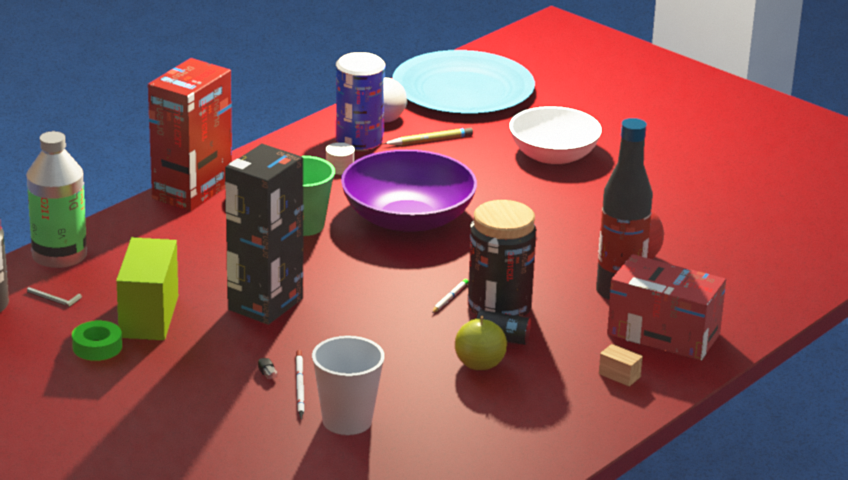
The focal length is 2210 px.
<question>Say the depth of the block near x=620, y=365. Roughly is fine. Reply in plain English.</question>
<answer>The estimated depth of the block near x=620, y=365 from the camera is 2.6 metres.</answer>
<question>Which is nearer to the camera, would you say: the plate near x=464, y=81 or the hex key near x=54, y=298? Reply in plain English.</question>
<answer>Between the plate near x=464, y=81 and the hex key near x=54, y=298, the one more in the foreground is the hex key.</answer>
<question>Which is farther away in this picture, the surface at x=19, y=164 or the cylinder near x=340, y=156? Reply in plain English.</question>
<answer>In this photo, of the surface at x=19, y=164 and the cylinder near x=340, y=156, the more distant one is the surface at x=19, y=164.</answer>
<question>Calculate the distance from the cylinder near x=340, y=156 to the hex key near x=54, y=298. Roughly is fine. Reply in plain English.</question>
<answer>The direct distance between the cylinder near x=340, y=156 and the hex key near x=54, y=298 works out to 0.5 metres.</answer>
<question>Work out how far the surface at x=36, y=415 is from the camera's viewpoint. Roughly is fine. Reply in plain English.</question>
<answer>The picture puts the surface at x=36, y=415 at a depth of 2.5 metres.</answer>
